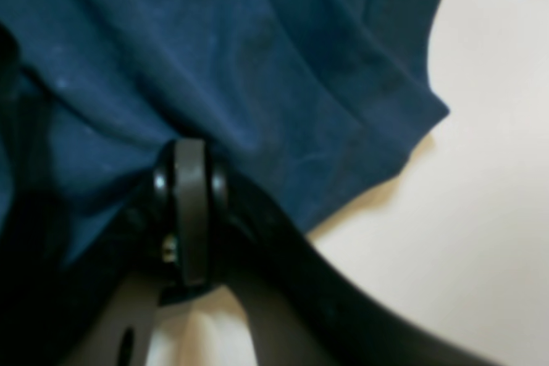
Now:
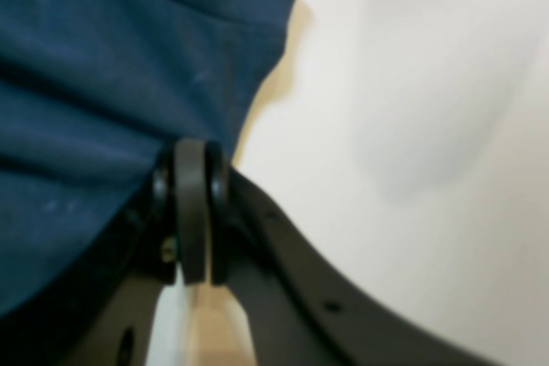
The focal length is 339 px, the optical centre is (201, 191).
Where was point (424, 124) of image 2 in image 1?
out of view
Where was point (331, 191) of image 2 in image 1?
out of view
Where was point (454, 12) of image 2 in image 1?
out of view
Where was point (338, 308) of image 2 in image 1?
on the gripper
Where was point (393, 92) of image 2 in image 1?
out of view
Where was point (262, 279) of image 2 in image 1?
on the gripper
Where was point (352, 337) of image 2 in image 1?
on the gripper
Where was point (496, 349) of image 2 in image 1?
out of view
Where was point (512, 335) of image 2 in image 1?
out of view
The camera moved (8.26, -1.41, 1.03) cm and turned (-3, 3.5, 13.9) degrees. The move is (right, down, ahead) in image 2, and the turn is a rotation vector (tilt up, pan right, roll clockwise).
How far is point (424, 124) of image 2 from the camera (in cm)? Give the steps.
Match in image 1: out of view, so can't triangulate
Depth by eye ≈ 13.2 cm
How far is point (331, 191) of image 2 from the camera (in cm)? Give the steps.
Match in image 1: out of view, so can't triangulate
Depth by eye ≈ 12.7 cm
